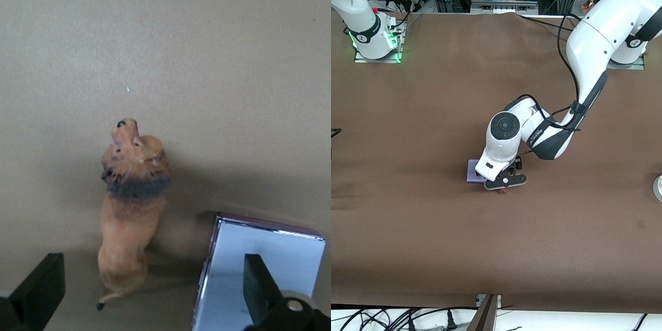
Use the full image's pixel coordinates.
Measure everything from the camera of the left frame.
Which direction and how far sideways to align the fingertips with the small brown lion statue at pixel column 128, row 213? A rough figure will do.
1 centimeter left.
